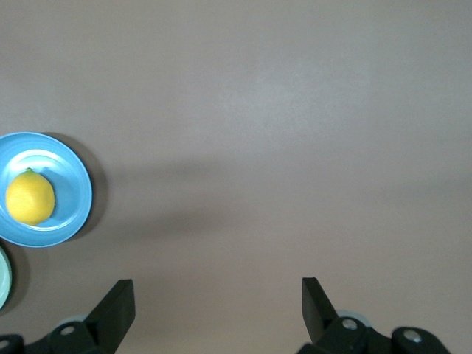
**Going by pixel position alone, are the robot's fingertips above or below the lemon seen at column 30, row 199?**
Below.

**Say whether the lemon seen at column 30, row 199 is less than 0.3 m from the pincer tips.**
No.

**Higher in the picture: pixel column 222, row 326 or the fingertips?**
The fingertips.

